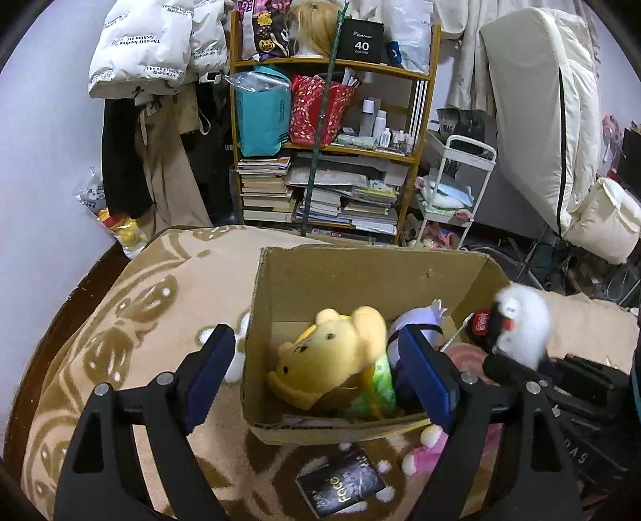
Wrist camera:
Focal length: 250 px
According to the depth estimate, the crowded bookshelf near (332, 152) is 34 inches from the camera.
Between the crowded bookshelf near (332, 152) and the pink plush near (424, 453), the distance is 36 inches.
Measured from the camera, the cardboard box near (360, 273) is 9 inches away.
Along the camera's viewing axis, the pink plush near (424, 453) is 6 inches out.
